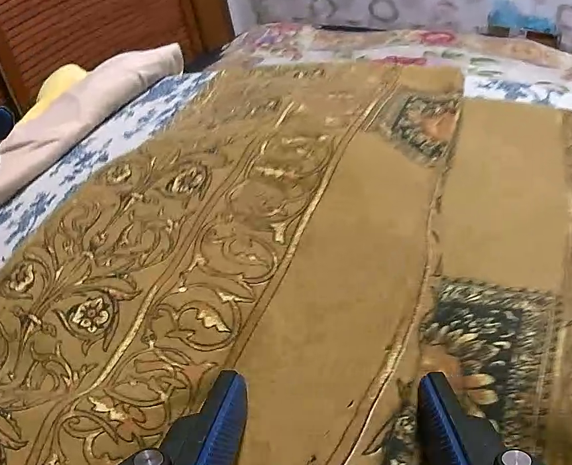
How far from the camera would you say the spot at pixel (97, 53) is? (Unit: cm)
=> 101.2
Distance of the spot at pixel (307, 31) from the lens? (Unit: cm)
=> 134.6
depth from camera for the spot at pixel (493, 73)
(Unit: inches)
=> 38.4
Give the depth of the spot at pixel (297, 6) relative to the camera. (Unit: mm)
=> 1997
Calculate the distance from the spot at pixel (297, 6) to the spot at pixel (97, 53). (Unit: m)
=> 1.333
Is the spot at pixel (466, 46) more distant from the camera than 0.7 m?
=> Yes.
